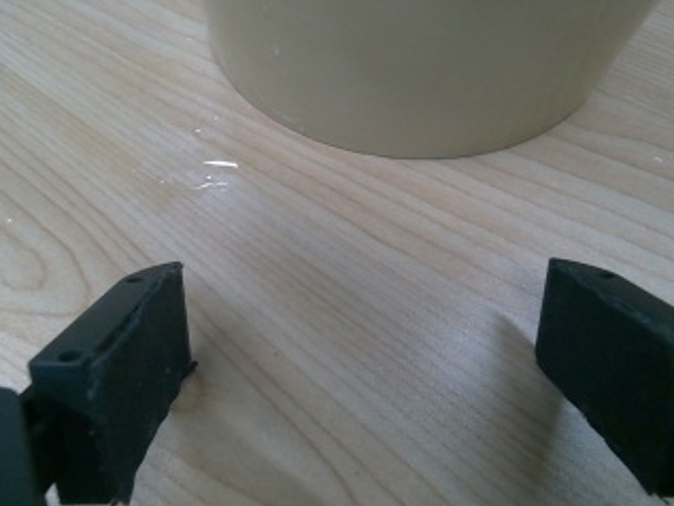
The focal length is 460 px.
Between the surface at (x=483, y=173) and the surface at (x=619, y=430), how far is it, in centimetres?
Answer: About 8 cm
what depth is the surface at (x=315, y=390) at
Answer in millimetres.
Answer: About 98 mm
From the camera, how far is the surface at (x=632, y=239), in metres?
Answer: About 0.12 m
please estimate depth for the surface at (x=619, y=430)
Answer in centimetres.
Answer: About 7 cm
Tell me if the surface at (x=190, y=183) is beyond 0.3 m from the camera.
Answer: No
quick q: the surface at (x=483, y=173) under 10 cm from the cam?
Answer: No
